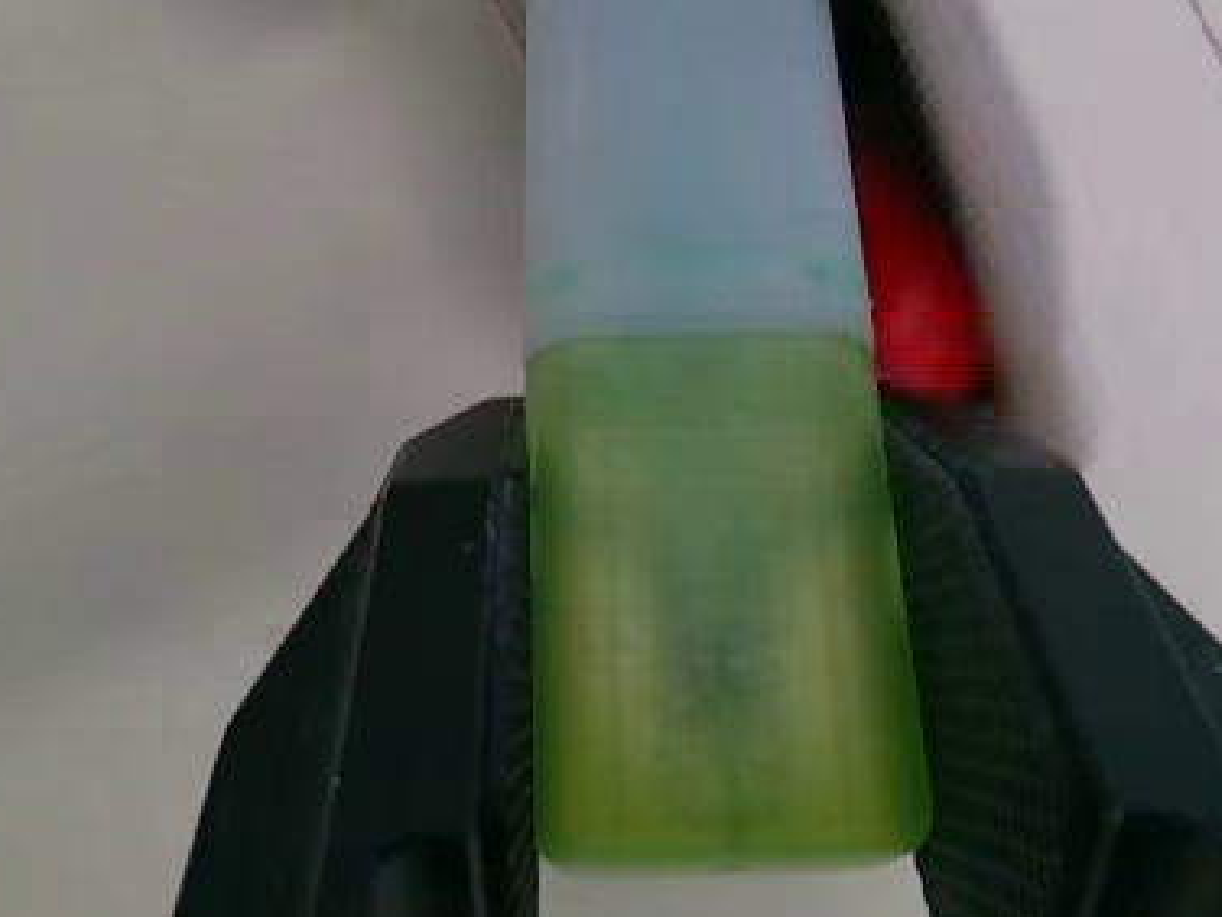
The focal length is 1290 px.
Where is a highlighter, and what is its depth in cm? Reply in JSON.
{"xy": [697, 333], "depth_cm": 8.6}
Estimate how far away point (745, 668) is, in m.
0.076
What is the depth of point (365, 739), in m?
0.062
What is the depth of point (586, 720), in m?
0.075
